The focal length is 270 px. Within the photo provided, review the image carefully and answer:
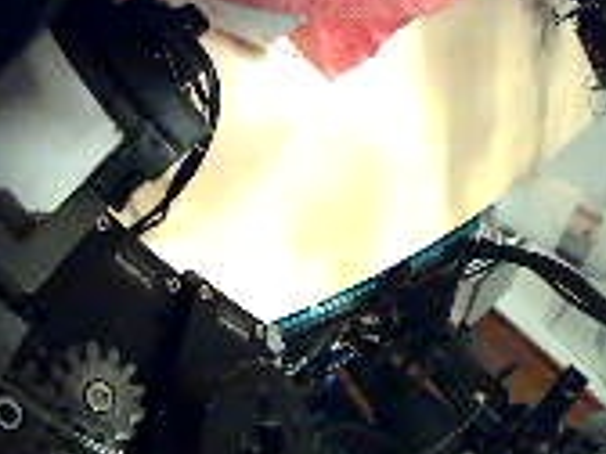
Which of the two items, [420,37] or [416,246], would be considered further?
[416,246]

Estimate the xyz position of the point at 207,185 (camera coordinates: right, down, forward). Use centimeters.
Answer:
(-4.8, -2.0, 13.3)

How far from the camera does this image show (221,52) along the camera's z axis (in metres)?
0.098

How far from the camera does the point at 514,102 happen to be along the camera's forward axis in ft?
0.680

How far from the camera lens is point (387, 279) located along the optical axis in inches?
13.83

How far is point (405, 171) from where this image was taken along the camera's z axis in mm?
186

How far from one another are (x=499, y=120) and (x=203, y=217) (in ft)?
0.861

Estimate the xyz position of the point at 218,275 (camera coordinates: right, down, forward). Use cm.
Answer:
(-5.2, 3.2, 17.1)

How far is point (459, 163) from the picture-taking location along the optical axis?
8.34 inches

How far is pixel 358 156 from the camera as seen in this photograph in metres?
0.162

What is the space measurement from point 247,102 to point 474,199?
0.249 m

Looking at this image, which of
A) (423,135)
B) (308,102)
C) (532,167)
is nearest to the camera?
(308,102)

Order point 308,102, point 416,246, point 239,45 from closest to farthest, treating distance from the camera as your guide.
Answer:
1. point 239,45
2. point 308,102
3. point 416,246

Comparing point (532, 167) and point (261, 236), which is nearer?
point (261, 236)

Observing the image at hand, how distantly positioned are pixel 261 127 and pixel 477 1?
18.5 cm

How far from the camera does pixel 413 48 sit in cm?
13.3

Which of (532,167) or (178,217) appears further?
(532,167)

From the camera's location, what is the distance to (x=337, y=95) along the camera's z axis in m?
0.132

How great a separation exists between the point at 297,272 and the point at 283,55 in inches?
5.60

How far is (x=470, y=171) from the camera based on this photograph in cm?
22.6

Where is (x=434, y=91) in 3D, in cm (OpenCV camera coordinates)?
(9.1, -8.6, 15.8)

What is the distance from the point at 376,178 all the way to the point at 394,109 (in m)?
0.047

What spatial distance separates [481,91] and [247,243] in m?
0.212
